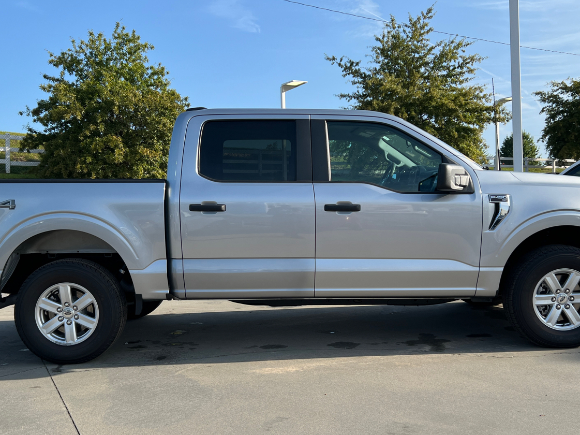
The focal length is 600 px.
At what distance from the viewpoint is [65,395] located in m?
4.02

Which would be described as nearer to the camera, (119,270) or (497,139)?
(119,270)

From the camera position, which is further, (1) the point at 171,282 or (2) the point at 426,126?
(2) the point at 426,126

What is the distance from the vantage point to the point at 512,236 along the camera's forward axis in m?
4.83

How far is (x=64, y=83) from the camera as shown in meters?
18.0

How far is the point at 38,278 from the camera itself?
181 inches

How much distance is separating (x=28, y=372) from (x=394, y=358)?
9.44 feet

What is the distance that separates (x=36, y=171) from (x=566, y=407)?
1737 cm

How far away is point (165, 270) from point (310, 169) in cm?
141

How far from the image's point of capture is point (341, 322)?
6181 mm

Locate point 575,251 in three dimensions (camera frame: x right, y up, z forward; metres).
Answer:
(2.32, -0.28, 4.85)

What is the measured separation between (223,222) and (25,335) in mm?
1776

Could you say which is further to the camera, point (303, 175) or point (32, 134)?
point (32, 134)

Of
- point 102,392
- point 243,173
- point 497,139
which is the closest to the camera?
point 102,392

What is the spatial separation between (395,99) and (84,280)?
1532 centimetres

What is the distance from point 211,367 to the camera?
15.1 feet

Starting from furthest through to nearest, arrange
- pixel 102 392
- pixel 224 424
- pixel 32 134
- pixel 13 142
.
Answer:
pixel 13 142, pixel 32 134, pixel 102 392, pixel 224 424

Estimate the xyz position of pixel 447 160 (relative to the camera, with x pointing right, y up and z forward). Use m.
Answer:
(1.29, 0.47, 4.91)

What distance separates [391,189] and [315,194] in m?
0.62

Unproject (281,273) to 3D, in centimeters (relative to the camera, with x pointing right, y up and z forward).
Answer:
(-7, -44, 473)

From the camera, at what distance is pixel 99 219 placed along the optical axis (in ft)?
15.2

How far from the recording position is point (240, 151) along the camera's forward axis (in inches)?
192

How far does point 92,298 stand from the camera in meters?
4.67
